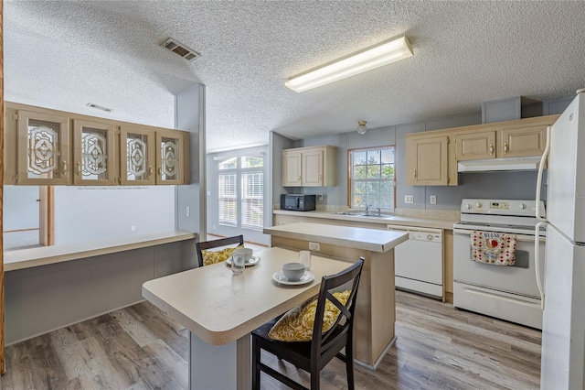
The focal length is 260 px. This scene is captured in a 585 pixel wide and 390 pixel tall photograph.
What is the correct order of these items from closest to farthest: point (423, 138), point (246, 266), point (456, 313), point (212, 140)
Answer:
1. point (246, 266)
2. point (456, 313)
3. point (423, 138)
4. point (212, 140)

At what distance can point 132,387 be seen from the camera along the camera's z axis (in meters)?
1.78

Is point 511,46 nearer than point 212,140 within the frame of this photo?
Yes

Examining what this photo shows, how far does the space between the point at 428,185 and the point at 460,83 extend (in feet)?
4.28

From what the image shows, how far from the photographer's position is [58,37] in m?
2.20

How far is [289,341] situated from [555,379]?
1.20 meters

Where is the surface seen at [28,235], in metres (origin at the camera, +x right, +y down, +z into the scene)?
(-6.57, 1.01, 6.47)

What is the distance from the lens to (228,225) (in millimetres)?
6945

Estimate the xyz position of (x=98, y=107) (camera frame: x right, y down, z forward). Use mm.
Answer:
(-2880, -1294, 3850)

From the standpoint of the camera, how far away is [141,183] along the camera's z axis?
9.54 feet

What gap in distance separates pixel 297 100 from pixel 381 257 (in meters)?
2.32

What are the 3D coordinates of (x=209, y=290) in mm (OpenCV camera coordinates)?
(-438, 506, 1376)

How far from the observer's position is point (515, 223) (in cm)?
281

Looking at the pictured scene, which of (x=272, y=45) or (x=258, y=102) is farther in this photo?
(x=258, y=102)

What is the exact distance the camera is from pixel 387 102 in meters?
3.29

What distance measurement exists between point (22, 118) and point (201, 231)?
1.88m

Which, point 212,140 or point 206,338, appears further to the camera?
point 212,140

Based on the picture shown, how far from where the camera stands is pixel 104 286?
2.83m

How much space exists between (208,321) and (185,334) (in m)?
1.68

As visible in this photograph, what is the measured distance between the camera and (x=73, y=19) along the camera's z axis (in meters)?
1.99

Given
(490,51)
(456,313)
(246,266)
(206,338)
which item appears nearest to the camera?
(206,338)

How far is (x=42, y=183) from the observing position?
7.52 feet

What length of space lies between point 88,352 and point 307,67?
316 cm
